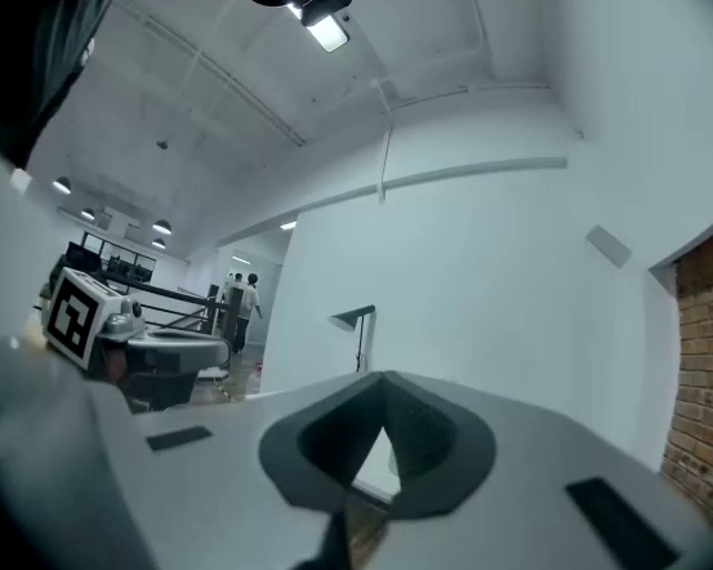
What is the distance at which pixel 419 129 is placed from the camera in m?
1.299

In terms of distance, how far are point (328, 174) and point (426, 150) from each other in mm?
1041

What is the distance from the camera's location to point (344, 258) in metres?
1.431

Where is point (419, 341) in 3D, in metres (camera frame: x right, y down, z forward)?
(0.325, 0.297, 0.960)

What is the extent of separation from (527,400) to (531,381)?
0.089 metres

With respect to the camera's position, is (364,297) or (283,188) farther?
(283,188)

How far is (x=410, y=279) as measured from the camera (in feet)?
3.549

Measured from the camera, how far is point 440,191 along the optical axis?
3.650 ft

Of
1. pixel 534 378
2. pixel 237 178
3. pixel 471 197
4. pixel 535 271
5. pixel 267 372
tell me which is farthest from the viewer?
pixel 237 178

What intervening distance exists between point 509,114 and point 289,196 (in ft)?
7.629

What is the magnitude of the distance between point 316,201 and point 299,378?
5.098ft

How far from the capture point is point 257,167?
3350 mm

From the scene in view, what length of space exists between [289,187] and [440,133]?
6.078 ft

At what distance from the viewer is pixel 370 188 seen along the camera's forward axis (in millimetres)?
1445

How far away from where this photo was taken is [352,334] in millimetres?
1214

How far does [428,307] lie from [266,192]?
2.930 meters

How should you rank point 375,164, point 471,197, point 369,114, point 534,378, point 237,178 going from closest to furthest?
point 534,378
point 471,197
point 375,164
point 369,114
point 237,178

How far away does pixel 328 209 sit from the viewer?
5.718ft

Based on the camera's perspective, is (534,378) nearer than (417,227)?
Yes

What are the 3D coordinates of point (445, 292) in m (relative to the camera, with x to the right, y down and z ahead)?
(0.461, 0.040, 0.944)

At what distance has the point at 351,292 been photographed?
1.311 meters

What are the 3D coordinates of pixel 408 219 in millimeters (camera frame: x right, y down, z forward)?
(333, -429, 1199)

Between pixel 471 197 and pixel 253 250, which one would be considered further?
pixel 253 250
